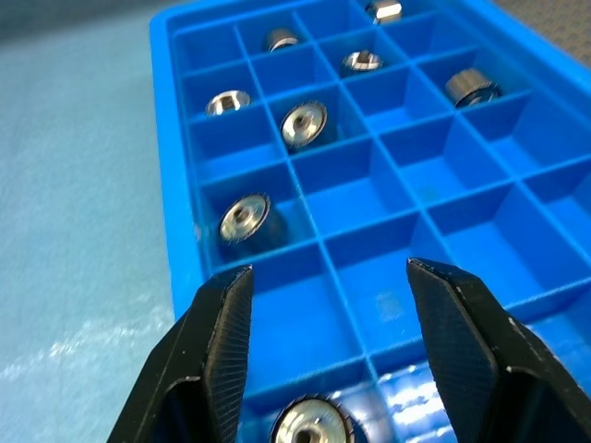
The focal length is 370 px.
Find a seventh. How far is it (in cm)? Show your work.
Position in the image: (313, 426)
Edge pixels: (278, 419), (350, 419)
Size in pixels = 350 - 278 = 72 px
Physical size ~ 2.8 cm
Distance from the camera = focal length * physical size / size in pixels = 370 * 2.8 / 72 = 14.4 cm
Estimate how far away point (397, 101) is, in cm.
25.6
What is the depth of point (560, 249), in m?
0.163
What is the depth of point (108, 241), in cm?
26.0
